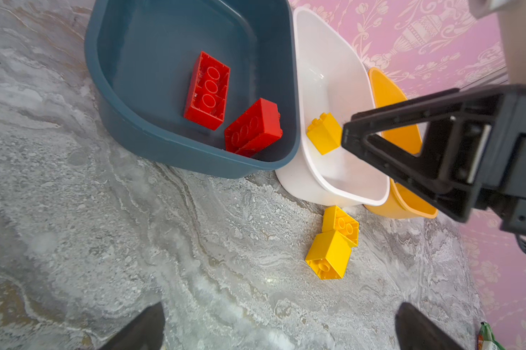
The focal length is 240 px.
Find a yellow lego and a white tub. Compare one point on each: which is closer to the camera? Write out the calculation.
Yellow lego: at (324, 131), depth ≈ 32.2 cm
White tub: at (324, 77), depth ≈ 40.8 cm
Depths: 32.2 < 40.8
Closer: yellow lego
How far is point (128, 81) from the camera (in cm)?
20.2
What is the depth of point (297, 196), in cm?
28.1
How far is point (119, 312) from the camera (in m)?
0.158
